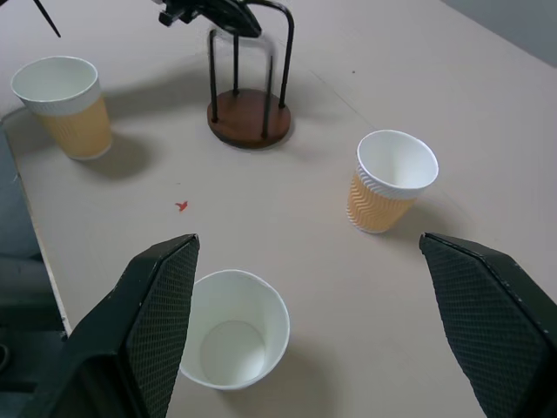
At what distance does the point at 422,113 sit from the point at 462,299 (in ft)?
1.46

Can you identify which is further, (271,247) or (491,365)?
(271,247)

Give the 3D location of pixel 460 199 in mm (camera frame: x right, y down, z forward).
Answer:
(207, -13, 386)

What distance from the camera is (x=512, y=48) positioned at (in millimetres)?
608

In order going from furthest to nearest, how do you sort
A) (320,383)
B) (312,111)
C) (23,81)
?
(312,111) > (23,81) > (320,383)

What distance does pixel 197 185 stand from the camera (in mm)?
364

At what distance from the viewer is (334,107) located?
1.495ft

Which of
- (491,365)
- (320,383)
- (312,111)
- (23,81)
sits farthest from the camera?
(312,111)

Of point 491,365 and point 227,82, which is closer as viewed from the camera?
point 491,365

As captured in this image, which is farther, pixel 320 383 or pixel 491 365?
pixel 320 383

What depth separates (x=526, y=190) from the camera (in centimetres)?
40.5

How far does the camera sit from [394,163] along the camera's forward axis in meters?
0.34

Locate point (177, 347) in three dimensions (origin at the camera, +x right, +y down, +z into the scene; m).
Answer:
(-0.023, 0.032, 0.082)

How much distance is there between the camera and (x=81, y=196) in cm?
34.4

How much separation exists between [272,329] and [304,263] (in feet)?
0.29

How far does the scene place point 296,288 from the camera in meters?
0.31

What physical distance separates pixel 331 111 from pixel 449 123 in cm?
16.1

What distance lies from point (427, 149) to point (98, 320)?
311 mm

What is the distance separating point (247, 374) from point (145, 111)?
32.2 cm

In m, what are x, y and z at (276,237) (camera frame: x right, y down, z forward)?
(0.001, 0.025, 0.339)

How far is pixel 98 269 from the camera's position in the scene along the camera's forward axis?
30.3 centimetres

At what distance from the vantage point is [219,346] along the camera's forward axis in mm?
277
